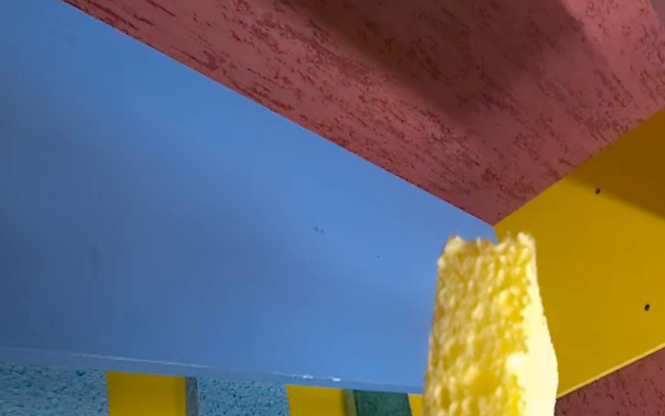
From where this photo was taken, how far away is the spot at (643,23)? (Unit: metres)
0.599 metres.

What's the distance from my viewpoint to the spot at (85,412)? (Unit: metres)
0.369 metres.

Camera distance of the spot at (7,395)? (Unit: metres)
0.353 metres.

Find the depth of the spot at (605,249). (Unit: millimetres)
499 millimetres.

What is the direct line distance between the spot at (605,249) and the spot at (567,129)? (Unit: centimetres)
26.5 centimetres.

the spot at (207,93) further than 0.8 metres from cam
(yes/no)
No.

